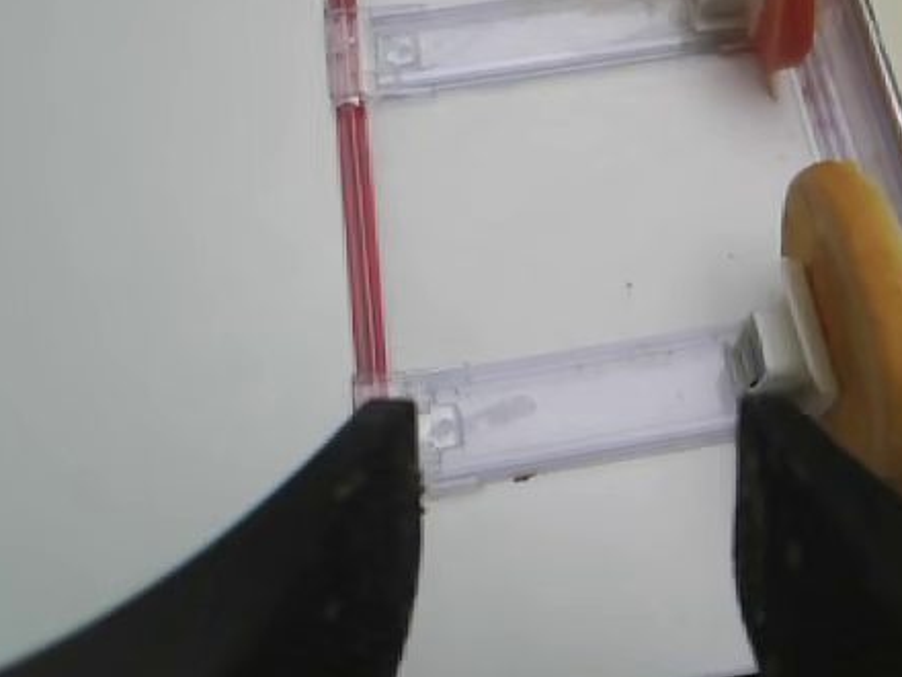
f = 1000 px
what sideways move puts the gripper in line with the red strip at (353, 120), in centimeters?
7.7 cm to the left, roughly.
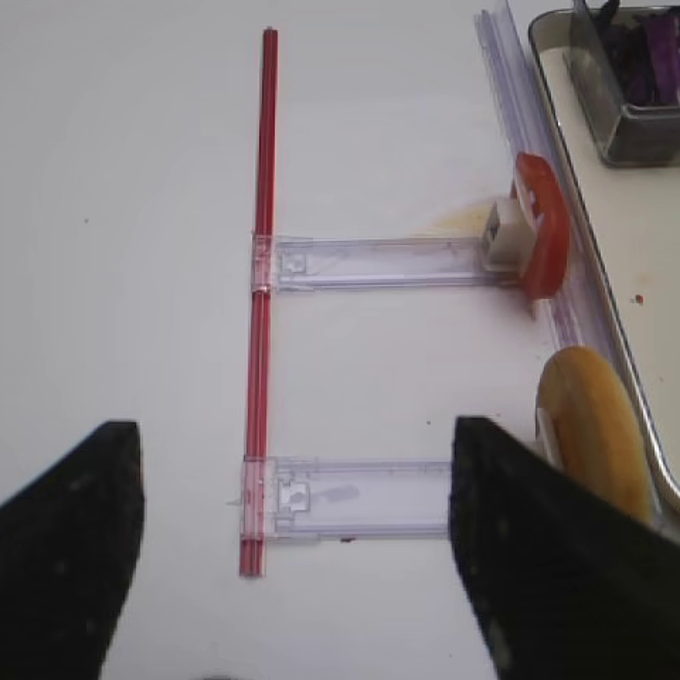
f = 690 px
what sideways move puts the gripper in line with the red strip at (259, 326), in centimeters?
1.6 cm to the left, roughly.
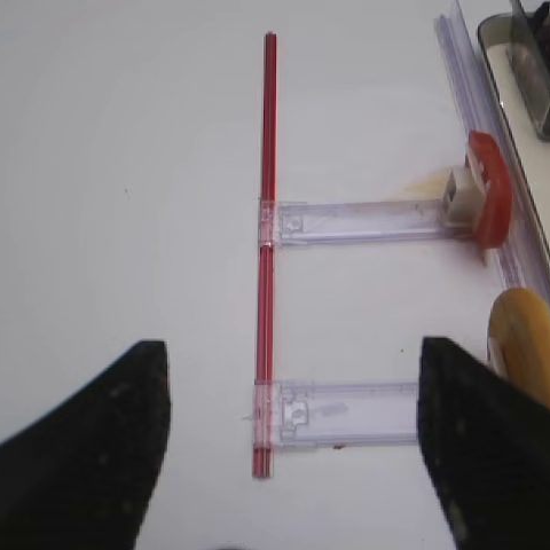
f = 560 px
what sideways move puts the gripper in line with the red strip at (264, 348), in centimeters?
1.5 cm to the left, roughly.
